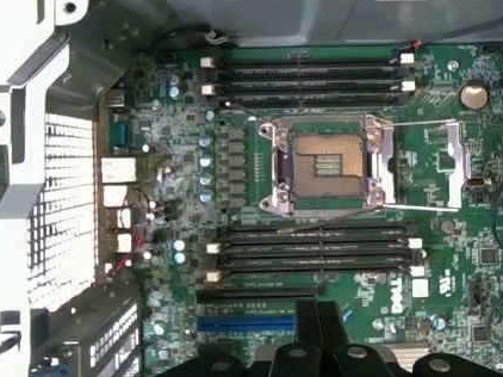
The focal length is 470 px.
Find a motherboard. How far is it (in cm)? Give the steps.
Pixel: (322, 173)
Endpoints: (132, 212), (488, 209)
Apparent size = sqrt((488 - 132)**2 + (212 - 209)**2) = 356 px
Actual size ~ 27.1 cm
Distance = focal length * actual size / apparent size = 470 * 27.1 / 356 = 35.8 cm
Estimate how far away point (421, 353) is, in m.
0.346
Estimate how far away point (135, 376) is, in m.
0.342
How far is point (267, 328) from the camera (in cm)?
34.7
